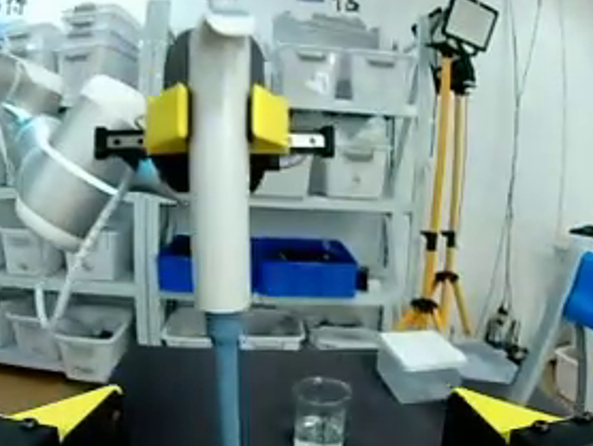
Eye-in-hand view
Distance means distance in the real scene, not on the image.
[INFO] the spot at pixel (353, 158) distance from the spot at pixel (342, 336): 0.87 m
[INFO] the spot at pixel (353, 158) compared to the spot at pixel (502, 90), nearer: the spot at pixel (353, 158)
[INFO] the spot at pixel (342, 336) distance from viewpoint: 2.14 m
